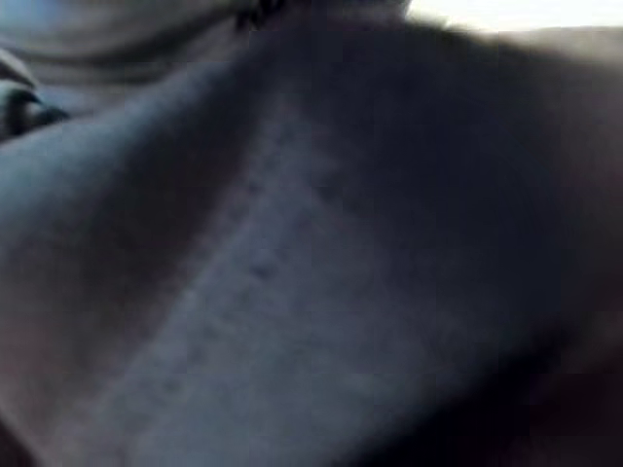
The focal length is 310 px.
The camera sees the spot at (449, 84) at a depth of 2 inches.
The z-distance from the camera to the spot at (488, 260) is 2 inches.
Measured in 3D, the distance from the spot at (401, 91) to the spot at (464, 354) is 2 inches.
From the spot at (357, 422) to the spot at (449, 84) it is 2 inches.
The spot at (144, 362) has a depth from the camera of 2 inches.
The distance separating the spot at (488, 260) and the spot at (139, 422) is roughly 3 inches.
From the lens, the spot at (139, 422) is about 2 inches away.
The distance between the camera and the spot at (401, 91) comes out to 2 inches.
